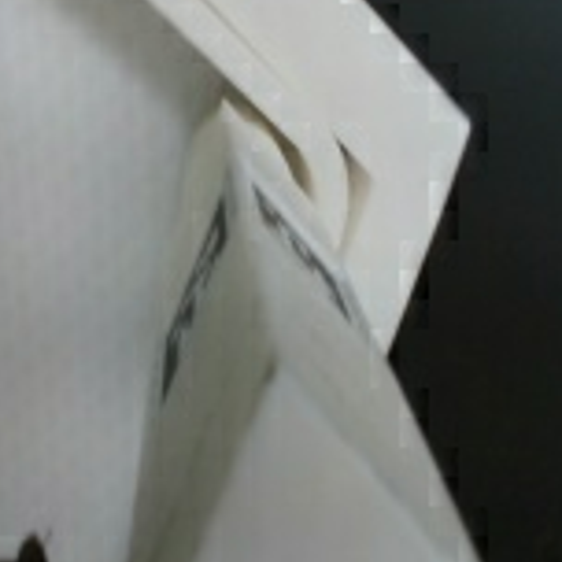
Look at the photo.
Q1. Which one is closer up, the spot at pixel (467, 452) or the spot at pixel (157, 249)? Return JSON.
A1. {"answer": "spot at pixel (157, 249)"}

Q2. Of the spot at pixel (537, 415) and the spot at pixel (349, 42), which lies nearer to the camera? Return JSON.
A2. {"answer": "spot at pixel (349, 42)"}

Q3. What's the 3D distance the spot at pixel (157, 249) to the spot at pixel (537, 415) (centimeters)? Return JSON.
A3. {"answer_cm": 14.0}

